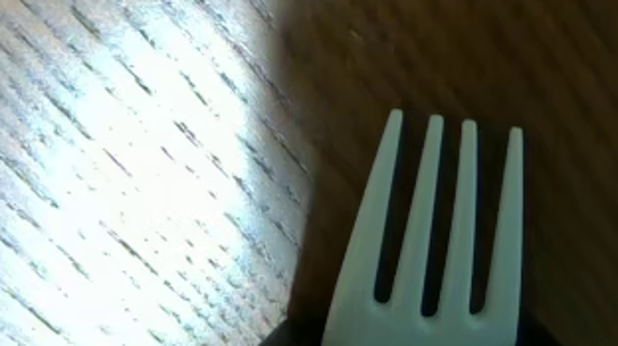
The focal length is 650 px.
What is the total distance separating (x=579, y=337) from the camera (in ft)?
0.302

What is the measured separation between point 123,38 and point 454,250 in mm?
49

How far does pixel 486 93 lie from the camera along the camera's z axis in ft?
0.256

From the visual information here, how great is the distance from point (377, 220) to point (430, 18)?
2.6 cm

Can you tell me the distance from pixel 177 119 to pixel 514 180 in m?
0.044

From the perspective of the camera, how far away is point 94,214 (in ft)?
0.304

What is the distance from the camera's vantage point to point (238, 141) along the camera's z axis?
8.5 centimetres

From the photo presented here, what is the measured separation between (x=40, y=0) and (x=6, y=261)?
1.52 inches

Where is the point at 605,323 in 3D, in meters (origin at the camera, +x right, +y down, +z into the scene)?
(0.043, 0.022, 0.091)

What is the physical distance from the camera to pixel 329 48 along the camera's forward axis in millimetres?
78

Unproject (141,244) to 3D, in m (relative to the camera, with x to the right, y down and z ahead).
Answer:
(-0.023, 0.010, 0.094)

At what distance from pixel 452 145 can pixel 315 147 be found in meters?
0.018

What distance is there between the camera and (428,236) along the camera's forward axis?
0.081 m

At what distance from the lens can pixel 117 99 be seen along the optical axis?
0.085 m

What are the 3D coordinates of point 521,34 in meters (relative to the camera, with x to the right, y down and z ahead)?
(0.026, -0.017, 0.074)

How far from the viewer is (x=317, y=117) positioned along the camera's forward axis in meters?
0.082

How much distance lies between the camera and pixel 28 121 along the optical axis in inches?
3.46
